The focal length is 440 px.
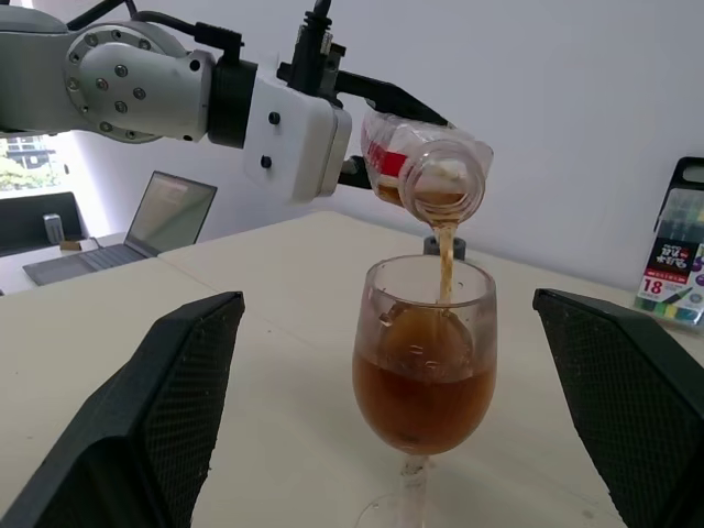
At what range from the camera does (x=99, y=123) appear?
0.716ft

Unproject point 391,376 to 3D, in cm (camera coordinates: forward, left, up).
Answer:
(18.5, -1.9, -4.8)

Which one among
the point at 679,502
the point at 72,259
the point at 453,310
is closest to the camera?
the point at 679,502

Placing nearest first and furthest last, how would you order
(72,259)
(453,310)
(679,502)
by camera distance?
(679,502)
(453,310)
(72,259)

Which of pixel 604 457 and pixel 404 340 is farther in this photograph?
pixel 404 340

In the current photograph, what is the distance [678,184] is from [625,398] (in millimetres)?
565

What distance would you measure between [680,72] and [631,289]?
0.873 feet

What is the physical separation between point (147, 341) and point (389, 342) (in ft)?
0.413

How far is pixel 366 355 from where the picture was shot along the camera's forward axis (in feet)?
0.638

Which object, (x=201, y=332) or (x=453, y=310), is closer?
(x=201, y=332)

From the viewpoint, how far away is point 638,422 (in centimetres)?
6.8

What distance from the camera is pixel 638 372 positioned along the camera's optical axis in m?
0.068

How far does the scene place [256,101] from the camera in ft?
0.601

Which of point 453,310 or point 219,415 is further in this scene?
point 453,310

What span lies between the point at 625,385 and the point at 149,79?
22.2cm

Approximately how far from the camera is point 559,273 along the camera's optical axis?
0.628m

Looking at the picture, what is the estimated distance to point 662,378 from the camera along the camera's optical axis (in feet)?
0.208

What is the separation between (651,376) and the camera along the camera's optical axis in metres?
0.065

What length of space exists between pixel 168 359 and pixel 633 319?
0.078 m

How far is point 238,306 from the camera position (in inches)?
3.89

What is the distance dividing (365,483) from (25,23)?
30.6 centimetres

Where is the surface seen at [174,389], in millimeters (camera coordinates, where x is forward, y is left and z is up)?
(65, 26, -19)

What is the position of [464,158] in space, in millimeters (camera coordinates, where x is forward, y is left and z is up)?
(186, -51, 45)
